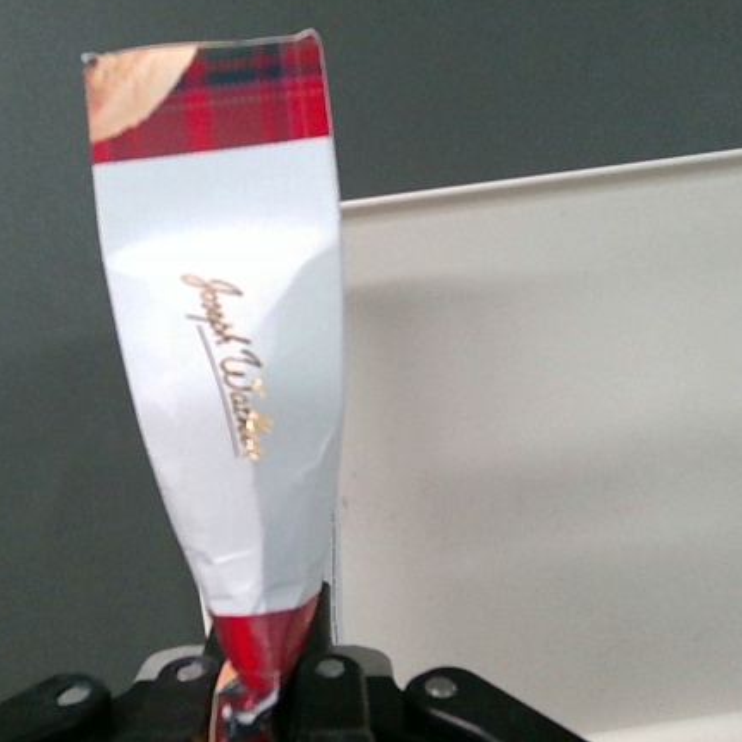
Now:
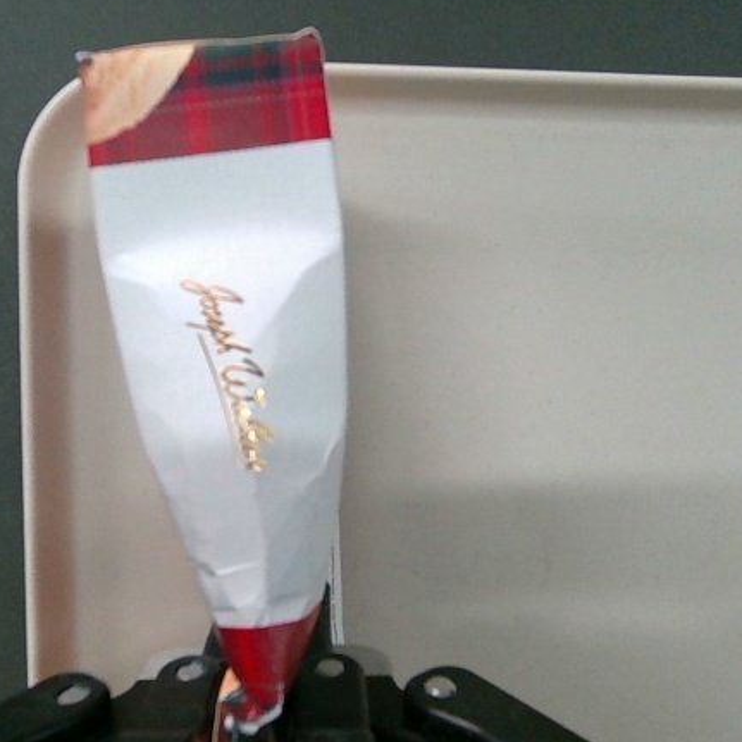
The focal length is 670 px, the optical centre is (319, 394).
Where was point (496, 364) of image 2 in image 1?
[456, 383]
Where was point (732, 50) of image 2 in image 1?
[582, 159]
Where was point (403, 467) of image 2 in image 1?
[407, 456]
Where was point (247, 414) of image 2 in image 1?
moved
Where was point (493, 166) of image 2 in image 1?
[436, 260]
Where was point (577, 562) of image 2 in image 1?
[526, 499]
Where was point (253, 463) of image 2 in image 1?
moved
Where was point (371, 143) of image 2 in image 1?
[358, 260]
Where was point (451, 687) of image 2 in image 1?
on the gripper
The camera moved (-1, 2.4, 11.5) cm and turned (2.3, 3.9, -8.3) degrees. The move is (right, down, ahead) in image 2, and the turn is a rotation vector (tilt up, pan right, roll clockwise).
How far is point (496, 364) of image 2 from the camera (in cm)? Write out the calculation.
Same point in image 1: (456, 383)
Lens distortion: small
Without the rotation = (456, 383) rotated by (-2.3, -3.9, 8.3) degrees = (408, 426)
Parallax in x = 408 - 496 = -88 px
Pixels from centre = 408 - 319 = 89 px
Depth = (focal length × move right - pixels from centre × move ahead) / parallax = (670 × (-1) - 89 × 11.5) / (-88) = (-670 - 1023.5) / (-88) = -1693.5 / (-88) = 19.2 cm
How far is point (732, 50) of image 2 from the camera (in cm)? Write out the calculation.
Same point in image 1: (582, 159)
Lens distortion: small
Without the rotation = (582, 159) rotated by (-2.3, -3.9, 8.3) degrees = (556, 230)
Parallax in y = 230 - 50 = 180 px
Pixels from centre = 230 - 394 = -164 px
Depth = (focal length × move down - pixels from centre × move ahead) / parallax = (670 × 2.4 - (-164) × 11.5) / 180 = (1608 - (-1886)) / 180 = 3494 / 180 = 19.4 cm
